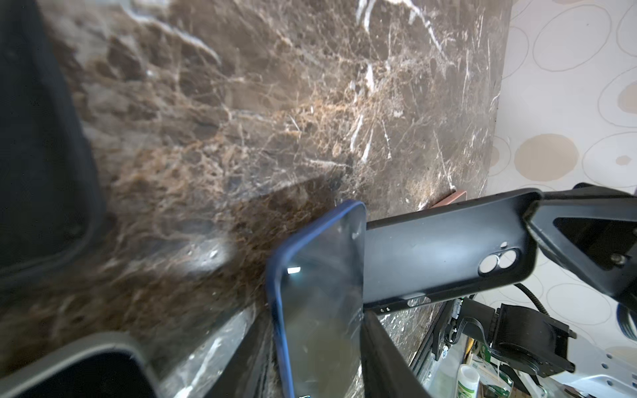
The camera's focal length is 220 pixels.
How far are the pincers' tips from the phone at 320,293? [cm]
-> 1.9 cm
